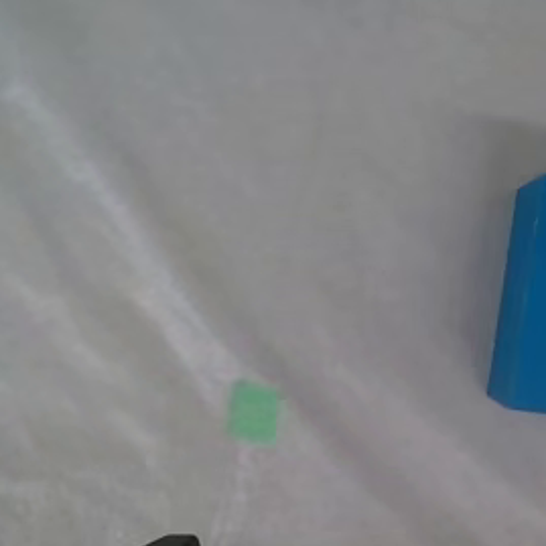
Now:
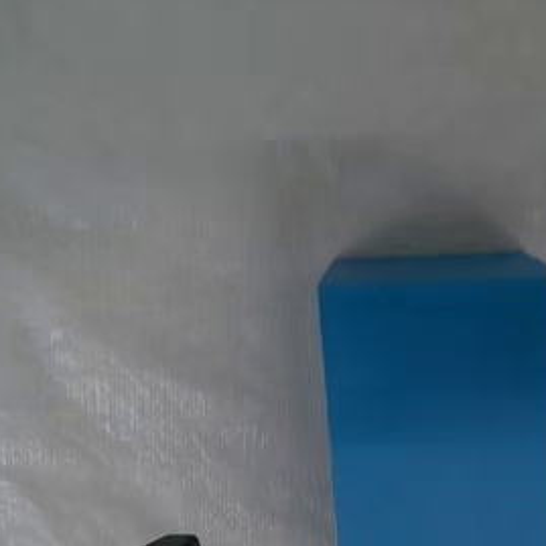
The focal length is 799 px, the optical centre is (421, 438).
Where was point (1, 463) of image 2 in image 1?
[307, 267]
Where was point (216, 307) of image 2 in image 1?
[450, 201]
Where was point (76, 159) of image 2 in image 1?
[398, 109]
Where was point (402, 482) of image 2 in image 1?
out of view
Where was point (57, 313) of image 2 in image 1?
[365, 188]
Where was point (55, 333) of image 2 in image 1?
[360, 199]
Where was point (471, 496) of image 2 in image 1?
out of view
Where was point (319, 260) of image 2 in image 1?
[510, 187]
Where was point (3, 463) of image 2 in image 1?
[308, 268]
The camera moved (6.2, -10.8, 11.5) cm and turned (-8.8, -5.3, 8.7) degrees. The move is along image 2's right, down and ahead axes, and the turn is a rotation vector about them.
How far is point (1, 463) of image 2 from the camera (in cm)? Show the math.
In image 1: (307, 267)
Lens distortion: small
With the camera's turn undone = (307, 267) rotated by (8.8, 5.3, -8.7) degrees = (343, 151)
Disparity in x = 343 - 1 = 342 px
Pixels from centre = 343 - 421 = -78 px
Depth = (focal length * move right - pixels from centre * move ahead) / disparity = (799 * 6.2 - (-78) * 11.5) / 342 = (4953.8 - (-897)) / 342 = 5850.8 / 342 = 17.1 cm
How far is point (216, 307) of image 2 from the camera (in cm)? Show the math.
In image 1: (450, 201)
Lens distortion: small
With the camera's turn undone = (450, 201) rotated by (8.8, 5.3, -8.7) degrees = (480, 51)
Disparity in x = 480 - 216 = 264 px
Pixels from centre = 480 - 421 = 59 px
Depth = (focal length * move right - pixels from centre * move ahead) / disparity = (799 * 6.2 - 59 * 11.5) / 264 = (4953.8 - 678.5) / 264 = 4275.3 / 264 = 16.2 cm
